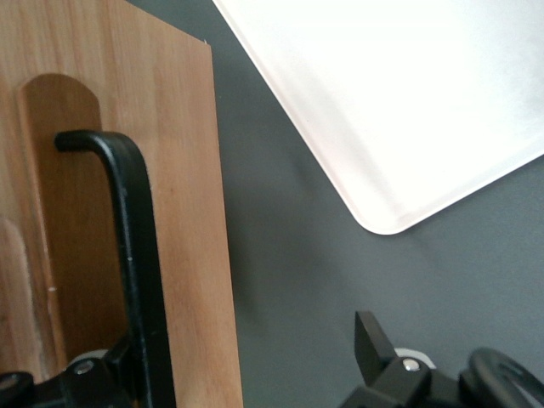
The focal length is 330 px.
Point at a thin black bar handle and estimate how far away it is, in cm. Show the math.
Pixel: (117, 152)
Endpoints: (92, 131), (173, 379)
Span in the image = sqrt((173 - 92)^2 + (379 - 131)^2) = 261 px
True span ≈ 9.4 cm
Distance = focal length * true span / span in the image = 330 * 9.4 / 261 = 11.9 cm
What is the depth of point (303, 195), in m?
0.372
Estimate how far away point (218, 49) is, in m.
0.395
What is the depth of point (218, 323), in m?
0.203
